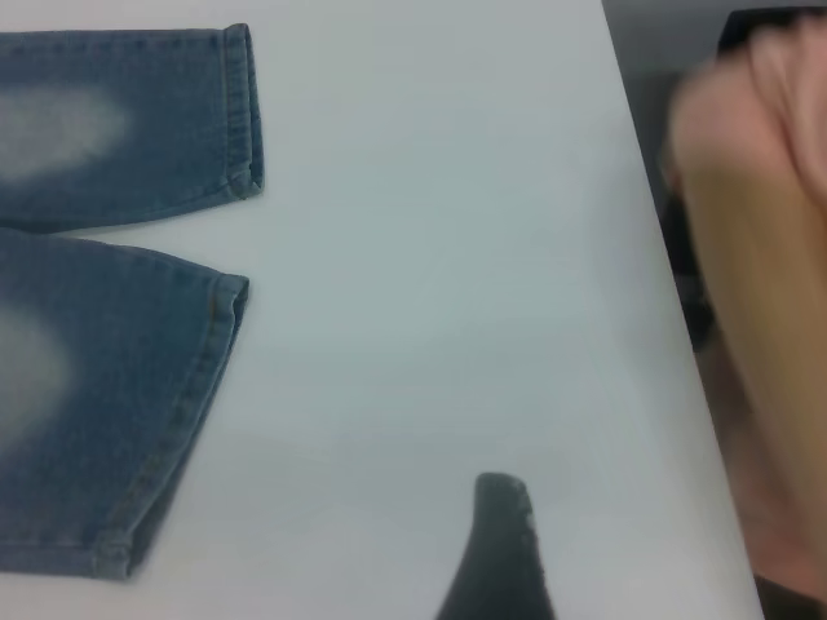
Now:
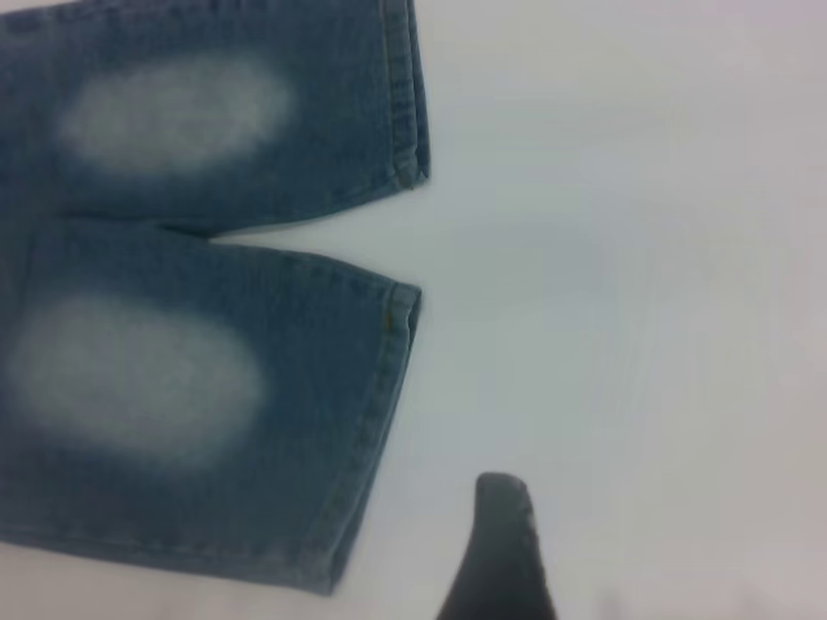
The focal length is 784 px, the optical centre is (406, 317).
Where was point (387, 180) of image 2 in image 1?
[219, 189]
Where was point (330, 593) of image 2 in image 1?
[128, 577]
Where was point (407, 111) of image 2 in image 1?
[243, 134]
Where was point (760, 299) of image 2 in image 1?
[565, 283]
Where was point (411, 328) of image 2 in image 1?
[237, 315]
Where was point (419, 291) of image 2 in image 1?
[246, 280]
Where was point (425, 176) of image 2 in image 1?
[259, 187]
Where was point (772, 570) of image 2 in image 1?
[589, 518]
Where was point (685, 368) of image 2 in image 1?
[501, 342]
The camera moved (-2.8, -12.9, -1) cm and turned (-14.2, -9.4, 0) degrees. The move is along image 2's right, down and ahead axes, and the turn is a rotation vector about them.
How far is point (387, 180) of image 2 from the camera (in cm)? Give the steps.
Match in image 1: (219, 189)
Lens distortion: small
With the camera's turn undone = (219, 189) rotated by (14.2, 9.4, 0) degrees = (343, -17)
Disparity in y = -17 − 180 = -197 px
Pixels from centre = -17 − 317 = -334 px
Depth = (focal length × move down − pixels from centre × move ahead) / disparity = (784 × (-12.9) − (-334) × (-1)) / (-197) = (-10113.6 − 334) / (-197) = -10447.6 / (-197) = 53.0 cm
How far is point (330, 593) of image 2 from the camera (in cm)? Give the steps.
Match in image 1: (128, 577)
Lens distortion: small
With the camera's turn undone = (128, 577) rotated by (14.2, 9.4, 0) degrees = (276, 367)
Disparity in y = 367 − 593 = -226 px
Pixels from centre = 367 − 317 = 50 px
Depth = (focal length × move down − pixels from centre × move ahead) / disparity = (784 × (-12.9) − 50 × (-1)) / (-226) = (-10113.6 − (-50)) / (-226) = -10063.6 / (-226) = 44.5 cm
